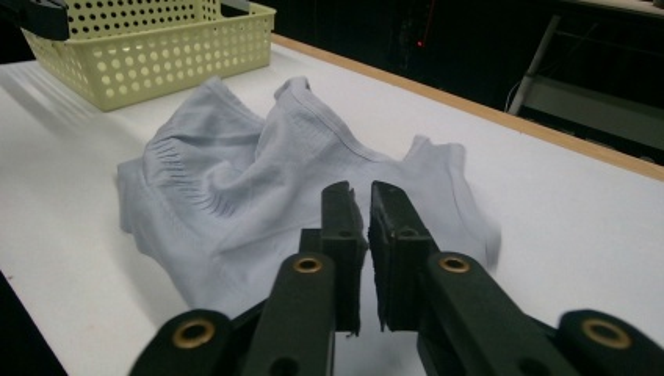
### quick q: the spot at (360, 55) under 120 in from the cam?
yes

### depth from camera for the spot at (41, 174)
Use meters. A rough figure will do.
0.30 m

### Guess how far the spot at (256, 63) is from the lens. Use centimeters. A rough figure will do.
54 cm

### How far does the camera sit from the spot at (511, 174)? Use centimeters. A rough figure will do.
37 cm

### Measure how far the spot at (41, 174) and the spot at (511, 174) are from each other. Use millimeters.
461 mm

